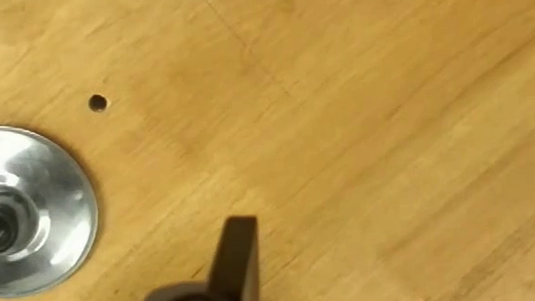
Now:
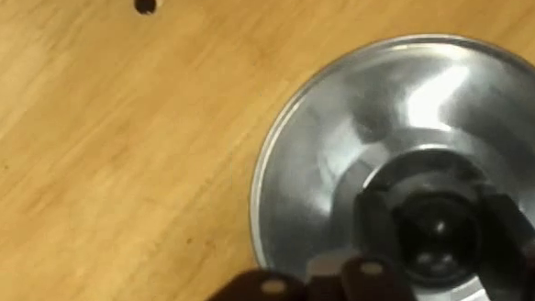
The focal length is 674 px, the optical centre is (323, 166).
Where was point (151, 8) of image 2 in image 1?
[102, 107]
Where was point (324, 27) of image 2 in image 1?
[241, 133]
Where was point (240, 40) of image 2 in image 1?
[172, 138]
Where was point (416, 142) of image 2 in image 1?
moved
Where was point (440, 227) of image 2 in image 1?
moved
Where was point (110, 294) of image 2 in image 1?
out of view
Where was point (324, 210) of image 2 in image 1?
out of view
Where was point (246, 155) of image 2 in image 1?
[168, 227]
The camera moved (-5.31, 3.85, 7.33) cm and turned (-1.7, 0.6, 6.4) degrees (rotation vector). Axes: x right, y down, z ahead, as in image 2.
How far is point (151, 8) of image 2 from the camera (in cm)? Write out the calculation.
In image 1: (102, 107)
Lens distortion: small
Without the rotation = (102, 107) rotated by (1.7, -0.6, -6.4) degrees = (87, 112)
Disparity in y = 112 − 8 = 104 px
Pixels from centre = 112 − 166 = -54 px
Depth = (focal length × move down − pixels from centre × move ahead) / disparity = (674 × 3.85 − (-54) × 7.33) / 104 = (2594.9 − (-395.82)) / 104 = 2990.72 / 104 = 28.8 cm
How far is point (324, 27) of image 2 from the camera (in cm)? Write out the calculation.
In image 1: (241, 133)
Lens distortion: small
Without the rotation = (241, 133) rotated by (1.7, -0.6, -6.4) degrees = (229, 123)
Disparity in y = 123 − 27 = 96 px
Pixels from centre = 123 − 166 = -43 px
Depth = (focal length × move down − pixels from centre × move ahead) / disparity = (674 × 3.85 − (-43) × 7.33) / 96 = (2594.9 − (-315.19)) / 96 = 2910.09 / 96 = 30.3 cm
